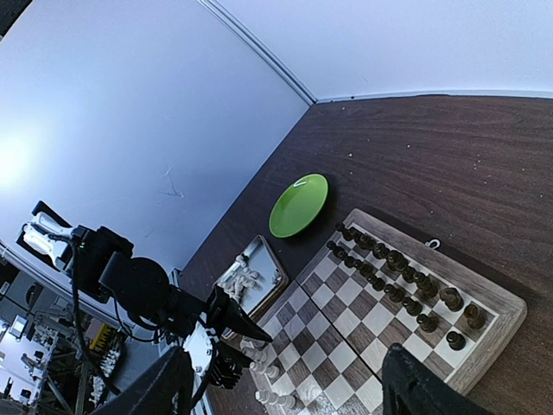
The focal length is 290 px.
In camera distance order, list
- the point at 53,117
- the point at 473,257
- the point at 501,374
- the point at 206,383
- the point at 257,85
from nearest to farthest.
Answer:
the point at 501,374, the point at 206,383, the point at 473,257, the point at 53,117, the point at 257,85

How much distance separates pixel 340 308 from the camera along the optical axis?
13.60 inches

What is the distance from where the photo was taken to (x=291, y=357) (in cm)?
34.7

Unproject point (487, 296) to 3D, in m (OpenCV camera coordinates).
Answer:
(0.194, 0.085, 0.220)

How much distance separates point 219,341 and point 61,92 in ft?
2.681

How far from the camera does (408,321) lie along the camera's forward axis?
0.269 metres

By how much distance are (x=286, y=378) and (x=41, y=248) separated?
0.409 meters

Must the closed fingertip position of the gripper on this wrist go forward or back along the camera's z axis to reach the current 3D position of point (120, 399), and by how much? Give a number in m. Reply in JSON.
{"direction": "back", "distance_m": 0.036}

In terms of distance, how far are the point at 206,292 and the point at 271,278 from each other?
248 mm

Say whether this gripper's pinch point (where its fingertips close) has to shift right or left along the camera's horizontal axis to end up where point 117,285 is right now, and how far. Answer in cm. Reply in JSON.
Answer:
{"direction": "left", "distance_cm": 15.7}

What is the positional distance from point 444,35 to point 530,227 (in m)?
0.335

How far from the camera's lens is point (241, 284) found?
565mm

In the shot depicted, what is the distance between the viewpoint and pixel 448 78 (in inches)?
17.63

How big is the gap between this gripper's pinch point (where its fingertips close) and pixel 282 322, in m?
0.327

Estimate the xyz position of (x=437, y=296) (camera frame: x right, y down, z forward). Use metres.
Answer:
(0.160, 0.093, 0.261)

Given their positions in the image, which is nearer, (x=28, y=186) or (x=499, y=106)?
(x=499, y=106)

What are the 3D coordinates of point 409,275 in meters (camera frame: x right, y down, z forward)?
(0.139, 0.075, 0.290)

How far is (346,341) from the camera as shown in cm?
30.9

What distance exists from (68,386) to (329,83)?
4505 mm

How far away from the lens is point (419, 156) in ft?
1.416

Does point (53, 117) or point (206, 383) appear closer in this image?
point (206, 383)

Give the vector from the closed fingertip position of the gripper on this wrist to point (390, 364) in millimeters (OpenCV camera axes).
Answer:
(34, -2, -9)

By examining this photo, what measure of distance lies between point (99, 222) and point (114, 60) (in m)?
0.485

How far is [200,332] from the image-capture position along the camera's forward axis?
0.297m

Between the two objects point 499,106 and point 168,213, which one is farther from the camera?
point 168,213

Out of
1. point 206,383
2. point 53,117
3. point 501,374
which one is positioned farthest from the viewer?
point 53,117

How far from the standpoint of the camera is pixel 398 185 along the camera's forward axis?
431mm
